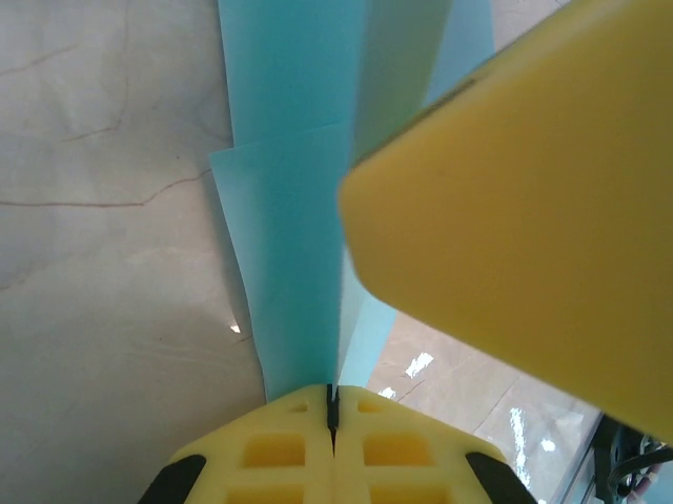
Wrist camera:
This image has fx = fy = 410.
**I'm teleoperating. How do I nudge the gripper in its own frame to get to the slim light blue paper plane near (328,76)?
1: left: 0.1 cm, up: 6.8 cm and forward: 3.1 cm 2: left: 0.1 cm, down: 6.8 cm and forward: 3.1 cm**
1

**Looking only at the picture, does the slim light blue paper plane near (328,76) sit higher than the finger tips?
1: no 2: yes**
2

